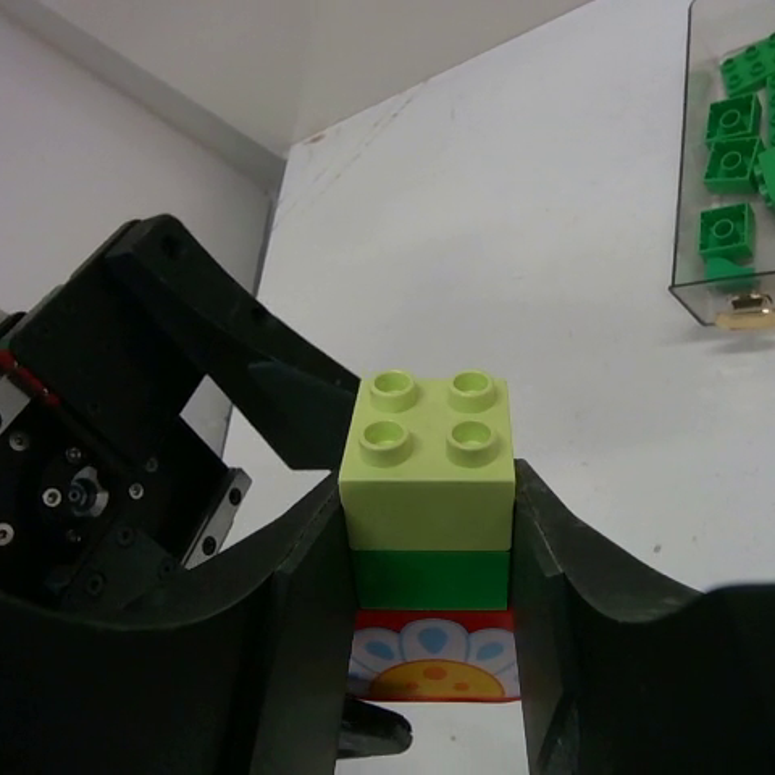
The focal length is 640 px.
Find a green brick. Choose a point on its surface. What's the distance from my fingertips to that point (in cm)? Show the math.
Where the fingertips would meet: pixel (436, 474), depth ≈ 14.9 cm
Green brick: pixel (428, 480), depth ≈ 11.3 cm
Ahead = object depth − fingertip depth = 11.3 − 14.9 = -3.6 cm
Right of the fingertips ≈ 0.0 cm
Down from the fingertips ≈ -0.4 cm
Total distance = √(ahead² + right² + down²) = √((-3.6)² + 0.0² + (-0.4)²) = 3.6 cm
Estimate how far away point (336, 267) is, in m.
0.711
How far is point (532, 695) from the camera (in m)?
0.095
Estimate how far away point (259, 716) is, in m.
0.067
